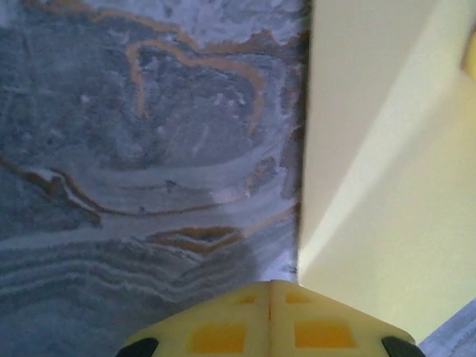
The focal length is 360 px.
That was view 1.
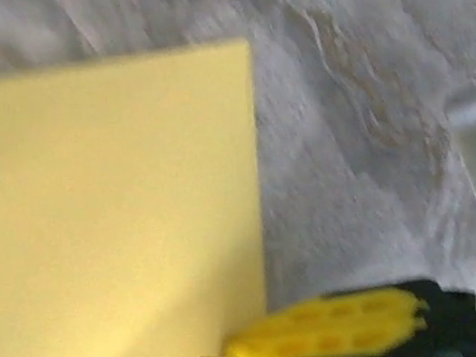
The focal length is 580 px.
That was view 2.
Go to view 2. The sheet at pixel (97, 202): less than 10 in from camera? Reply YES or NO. YES
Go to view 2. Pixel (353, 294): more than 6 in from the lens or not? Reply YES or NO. YES
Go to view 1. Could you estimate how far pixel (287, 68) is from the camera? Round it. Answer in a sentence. Pixel (287, 68) is at a depth of 3 in.
